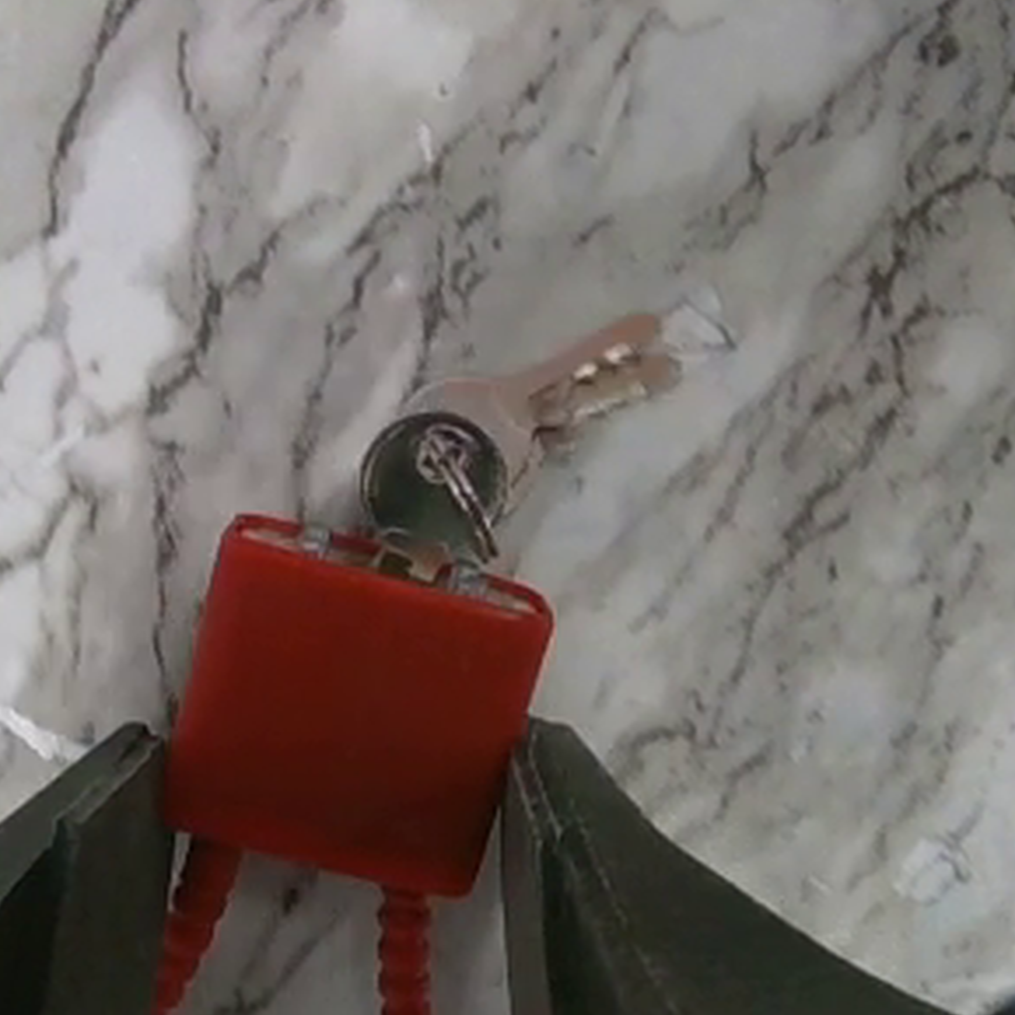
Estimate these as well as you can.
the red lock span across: 0.032 m
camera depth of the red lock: 0.132 m
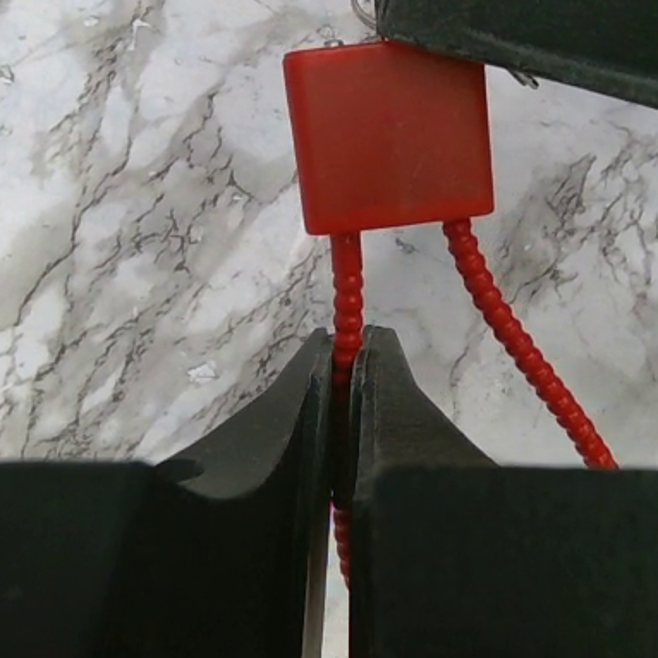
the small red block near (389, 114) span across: 0.032 m
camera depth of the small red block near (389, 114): 0.108 m
